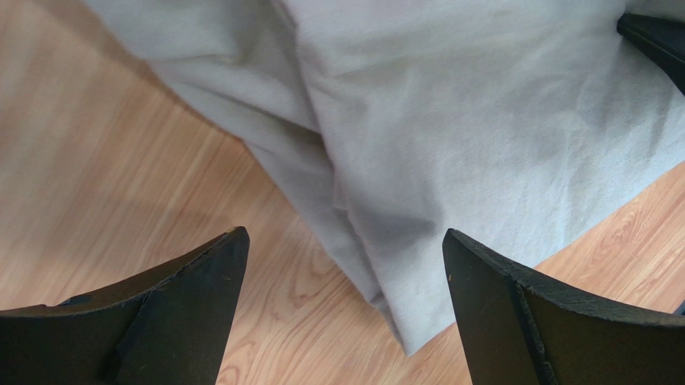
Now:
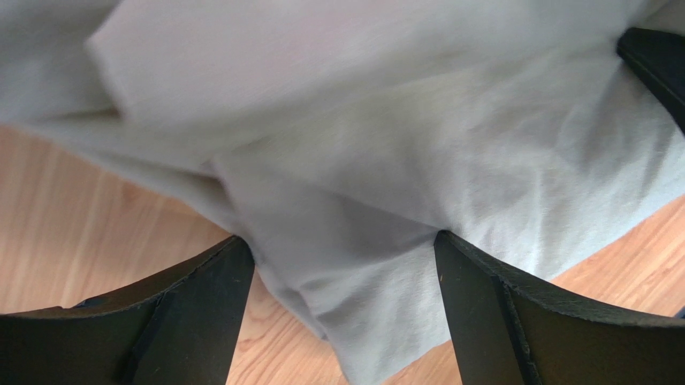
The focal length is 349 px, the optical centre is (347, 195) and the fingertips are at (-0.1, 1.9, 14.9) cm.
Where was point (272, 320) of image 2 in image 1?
[328, 277]
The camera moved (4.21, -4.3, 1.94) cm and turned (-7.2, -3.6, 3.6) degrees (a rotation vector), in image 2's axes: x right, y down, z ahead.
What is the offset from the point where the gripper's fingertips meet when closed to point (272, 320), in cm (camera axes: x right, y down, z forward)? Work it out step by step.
Match in image 1: (328, 277)
Lens distortion: small
Corrected for the turn = (328, 277) rotated by (7.2, 3.6, -3.6) degrees = (354, 232)
Parallax in y = 232 - 320 = -88 px
Pixels from centre = 232 - 195 = 37 px
Depth = (focal length * move down - pixels from centre * move ahead) / parallax = (349 * (-4.3) - 37 * 1.94) / (-88) = (-1500.7 - 71.78) / (-88) = -1572.48 / (-88) = 17.9 cm
Right of the camera = (x - centre x) * depth / focal length = (272 - 347) * 17.9 / 349 = -3.8 cm
Down from the camera = (y - centre y) * depth / focal length = (320 - 195) * 17.9 / 349 = 6.4 cm
From the fingertips = (right, down, depth) - fingertips = (-3.8, 6.4, 17.9) - (-0.1, 1.9, 14.9) = (-3.7, 4.5, 3.0) cm
Would the fingertips close on that exact spot? no
